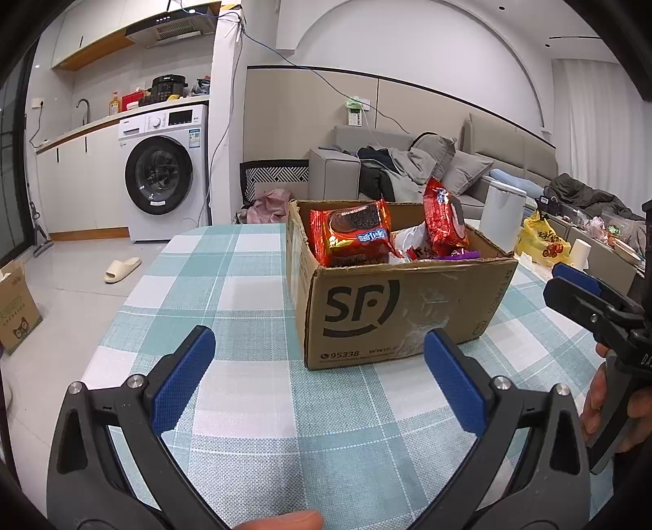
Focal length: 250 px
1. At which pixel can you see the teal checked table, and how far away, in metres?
column 253, row 294, 0.32 meters
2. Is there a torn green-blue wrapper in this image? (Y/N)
N
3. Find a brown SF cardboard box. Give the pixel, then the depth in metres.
column 391, row 314, 0.18 meters
